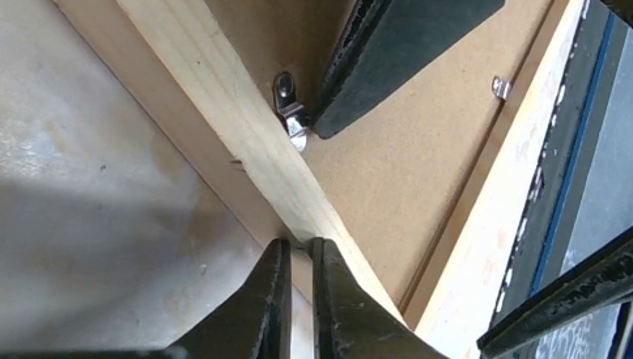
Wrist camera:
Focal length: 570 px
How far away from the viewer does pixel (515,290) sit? About 15.0 in.
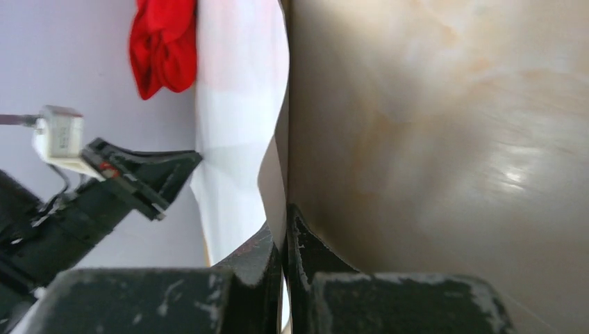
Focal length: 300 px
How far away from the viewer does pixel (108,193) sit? About 12.3 in.
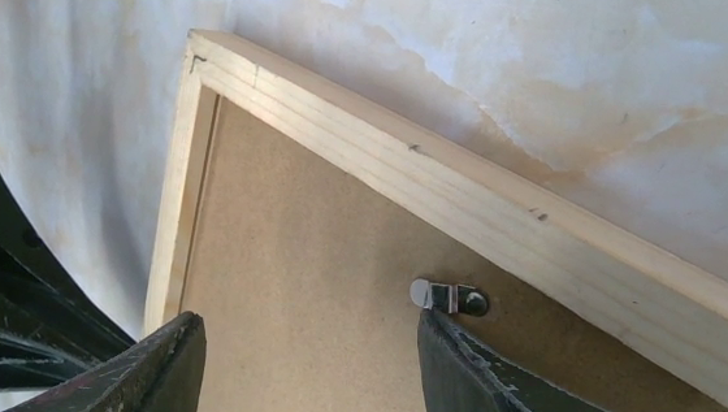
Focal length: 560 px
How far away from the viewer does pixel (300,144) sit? About 7.0 in.
